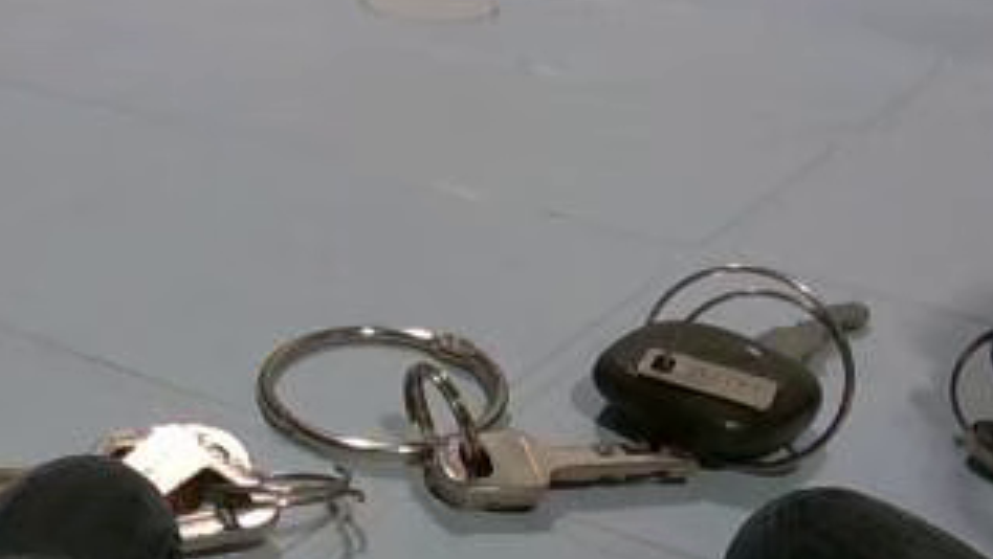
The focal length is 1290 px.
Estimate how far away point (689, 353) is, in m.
0.216
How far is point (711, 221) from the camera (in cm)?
30.0
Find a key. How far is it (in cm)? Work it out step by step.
Location: (513, 472)
Opposite edges: (425, 471), (692, 471)
Size in the image = 692 - 425 = 267 px
Real size: about 4.4 cm
Distance = focal length * real size / size in the image = 1290 * 4.4 / 267 = 21.3 cm
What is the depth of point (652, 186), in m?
0.319
